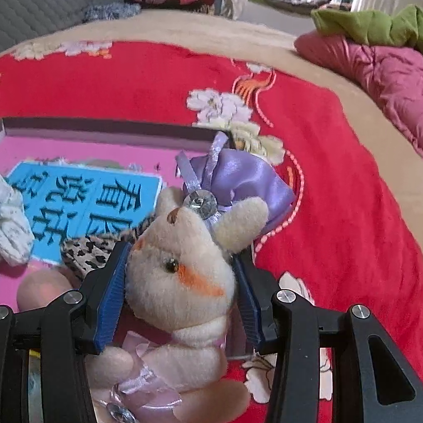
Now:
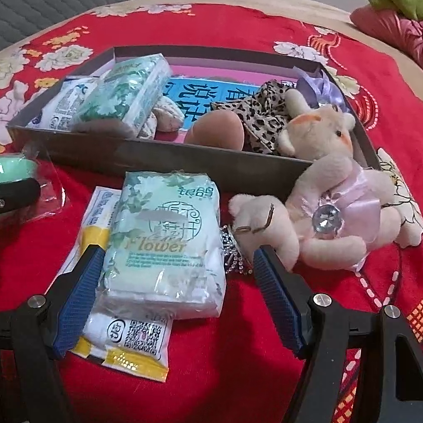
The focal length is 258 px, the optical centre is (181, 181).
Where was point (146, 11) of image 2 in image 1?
[63, 53]
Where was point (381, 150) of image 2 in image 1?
[284, 273]
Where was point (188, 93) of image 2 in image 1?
[56, 194]
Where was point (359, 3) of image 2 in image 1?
[307, 27]
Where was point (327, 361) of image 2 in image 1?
on the gripper
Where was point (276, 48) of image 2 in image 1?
[189, 102]
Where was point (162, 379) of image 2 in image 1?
out of view
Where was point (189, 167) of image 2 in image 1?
hidden
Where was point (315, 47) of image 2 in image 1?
[240, 94]
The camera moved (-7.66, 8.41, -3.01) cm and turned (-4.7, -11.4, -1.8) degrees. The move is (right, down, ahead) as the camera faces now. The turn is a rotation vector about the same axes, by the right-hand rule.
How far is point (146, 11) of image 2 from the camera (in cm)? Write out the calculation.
In image 1: (63, 53)
Lens distortion: too large to triangulate
Depth ≈ 56.3 cm
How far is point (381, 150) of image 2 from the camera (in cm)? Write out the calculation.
In image 1: (284, 273)
Lens distortion: too large to triangulate
Depth ≈ 17.7 cm
